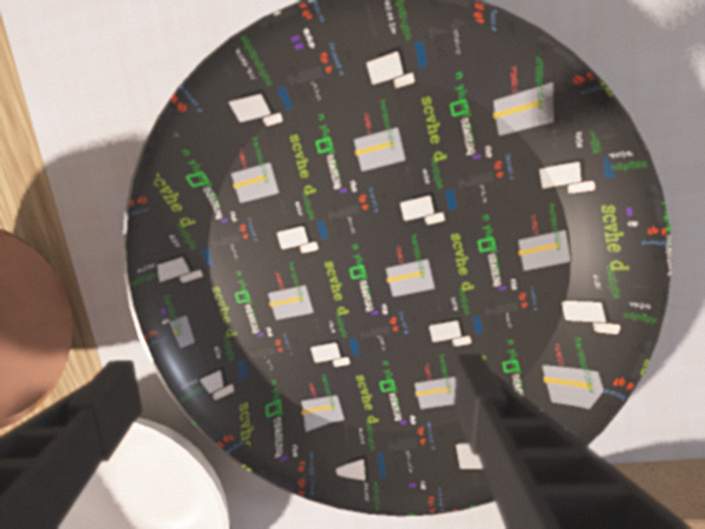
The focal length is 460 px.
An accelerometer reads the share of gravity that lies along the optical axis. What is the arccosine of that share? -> approx. 17 degrees
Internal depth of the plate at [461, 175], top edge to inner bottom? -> approx. 2.5 cm
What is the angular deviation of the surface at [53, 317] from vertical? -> approx. 0 degrees
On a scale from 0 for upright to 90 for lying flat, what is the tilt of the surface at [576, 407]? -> approx. 43 degrees
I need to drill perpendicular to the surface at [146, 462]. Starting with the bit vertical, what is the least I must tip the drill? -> approx. 0 degrees
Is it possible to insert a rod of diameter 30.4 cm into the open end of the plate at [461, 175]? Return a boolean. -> false
